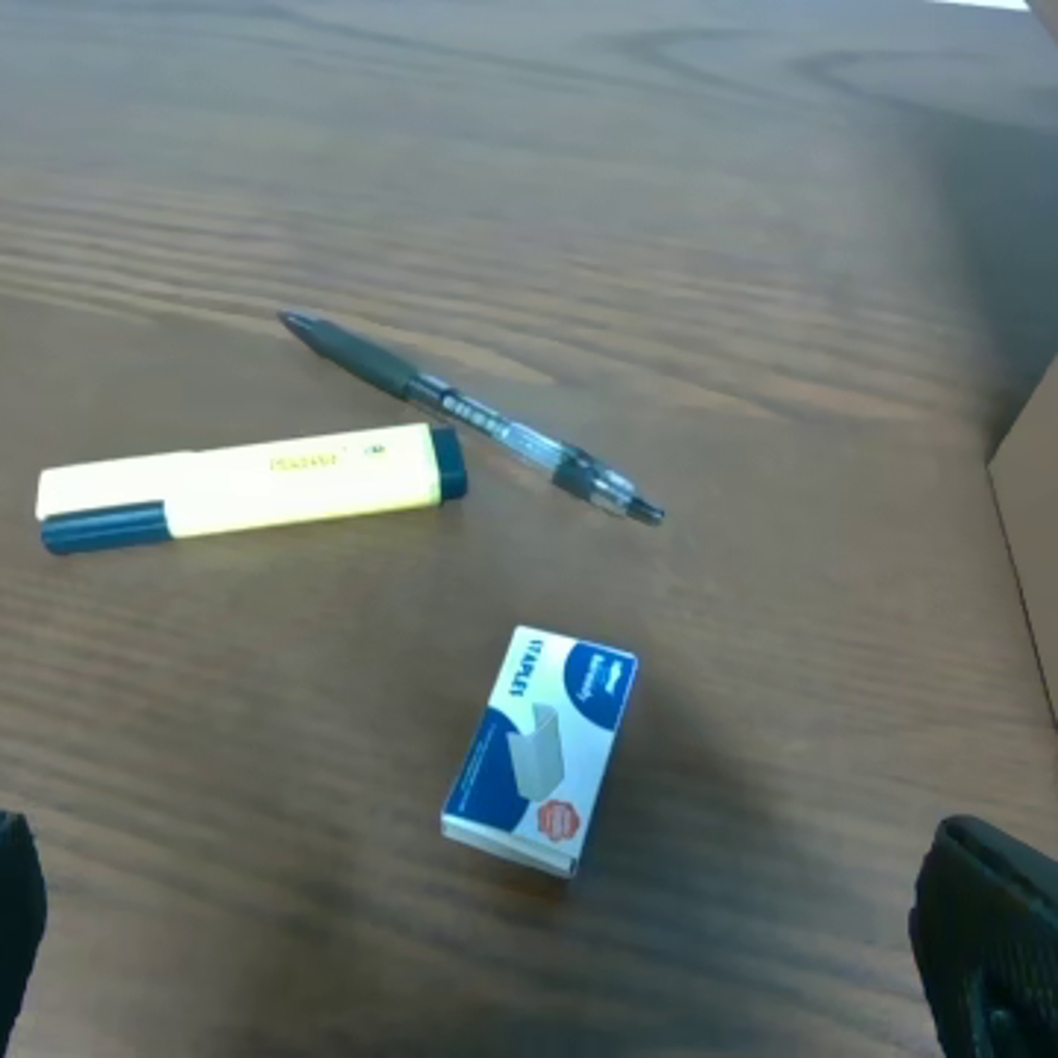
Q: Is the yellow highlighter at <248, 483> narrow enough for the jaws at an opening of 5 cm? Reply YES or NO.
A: YES
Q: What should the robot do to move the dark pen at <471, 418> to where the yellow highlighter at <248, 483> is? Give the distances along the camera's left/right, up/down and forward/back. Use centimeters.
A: left: 6.1 cm, down: 2.1 cm, back: 3.1 cm
